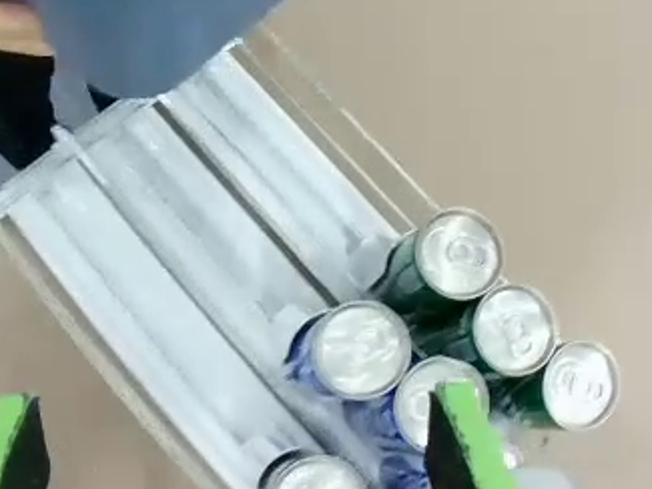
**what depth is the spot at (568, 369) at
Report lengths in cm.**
39.4 cm

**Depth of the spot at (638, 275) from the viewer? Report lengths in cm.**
57.8 cm

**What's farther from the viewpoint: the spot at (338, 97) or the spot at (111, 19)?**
the spot at (338, 97)

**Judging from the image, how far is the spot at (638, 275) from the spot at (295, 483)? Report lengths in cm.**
36.1 cm

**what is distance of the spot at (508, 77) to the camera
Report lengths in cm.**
59.7 cm

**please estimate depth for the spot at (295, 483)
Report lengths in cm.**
37.2 cm

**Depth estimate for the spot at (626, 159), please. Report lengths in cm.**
60.1 cm

